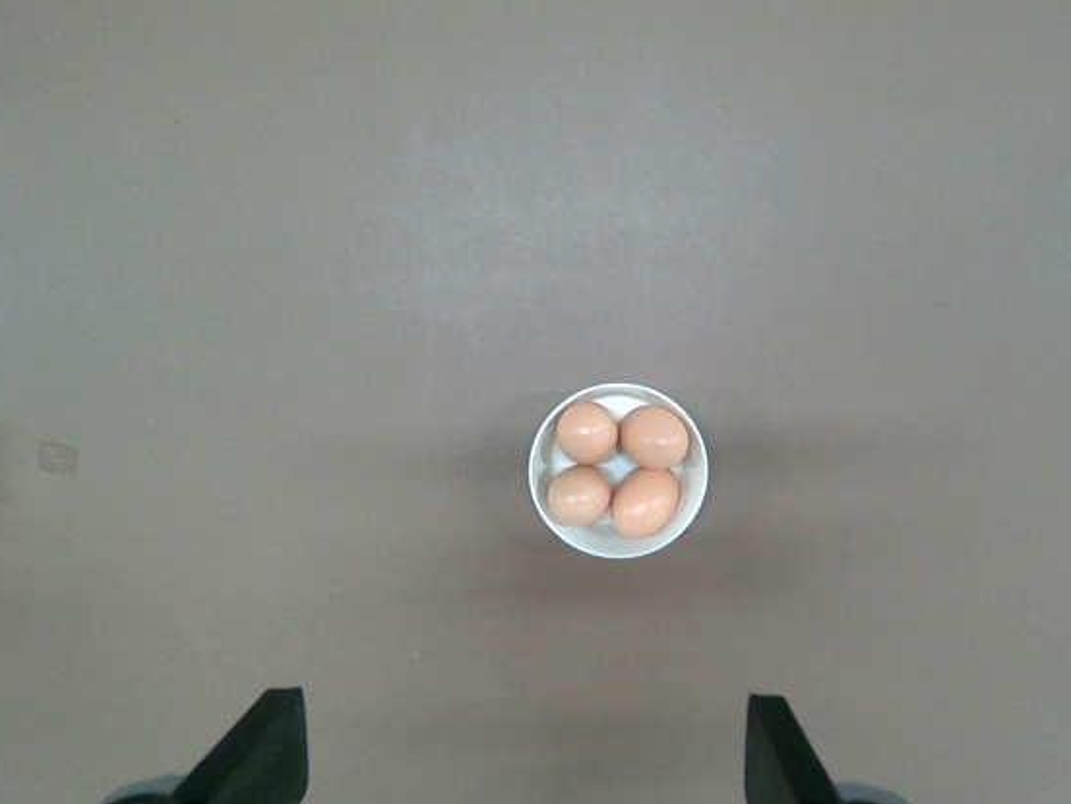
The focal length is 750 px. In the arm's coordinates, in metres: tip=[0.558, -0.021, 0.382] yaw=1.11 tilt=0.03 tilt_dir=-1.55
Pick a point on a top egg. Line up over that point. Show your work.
Top egg: at (587, 425)
Going straight down, the gripper lands at: (573, 461)
Gap right in the image ~ 0.010 m
Gap up in the image ~ 0.025 m
Image right, in the arm's axes = (cos(yaw), sin(yaw)) = (cos(1.11), sin(1.11)) = (0.445, 0.896)
Image up, in the arm's axes = (-sin(yaw), cos(yaw)) = (-0.896, 0.445)
Move = gap right * image right + gap up * image up = 0.010 * (0.445, 0.896) + 0.025 * (-0.896, 0.445) = (-0.018, 0.020) m
Goal = tip + move = (0.558, -0.021) + (-0.018, 0.020) = (0.540, -0.001) m
Length of the move = sqrt((-0.018)**2 + 0.020**2) = 0.027 m
Lined up to begin with (within 0.02 m)? 0.027 >= 0.02, so no
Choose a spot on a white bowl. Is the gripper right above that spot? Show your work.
White bowl: at (597, 539)
Going straight down, the gripper lands at: (573, 461)
Gap right in the image ~ 0.015 m
Gap up in the image ~ -0.056 m
Image right, in the arm's axes = (cos(yaw), sin(yaw)) = (cos(1.11), sin(1.11)) = (0.445, 0.896)
Image up, in the arm's axes = (-sin(yaw), cos(yaw)) = (-0.896, 0.445)
Move = gap right * image right + gap up * image up = 0.015 * (0.445, 0.896) + (-0.056) * (-0.896, 0.445) = (0.057, -0.011) m
Goal = tip + move = (0.558, -0.021) + (0.057, -0.011) = (0.615, -0.032) m
Length of the move = sqrt(0.057**2 + (-0.011)**2) = 0.058 m
Lined up (within 0.02 m)? 0.058 >= 0.02, so no
